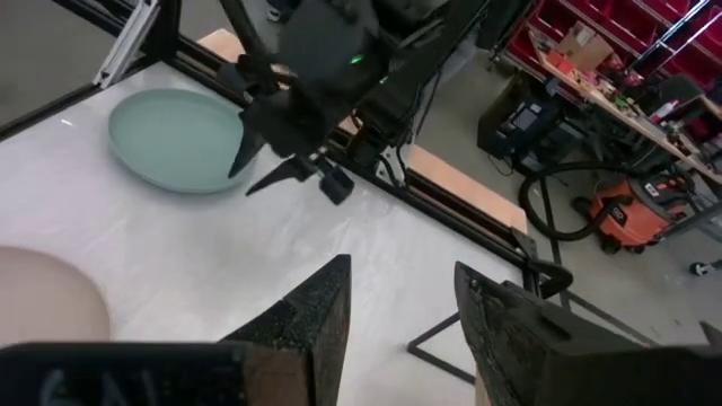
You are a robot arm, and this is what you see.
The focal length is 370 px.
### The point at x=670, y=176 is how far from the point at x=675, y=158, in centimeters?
20.6 centimeters

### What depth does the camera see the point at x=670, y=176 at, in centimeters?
256.5 centimeters

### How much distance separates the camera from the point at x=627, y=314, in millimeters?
2254 millimeters

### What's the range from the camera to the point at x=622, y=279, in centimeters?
247.9 centimeters

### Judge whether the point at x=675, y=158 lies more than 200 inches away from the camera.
no

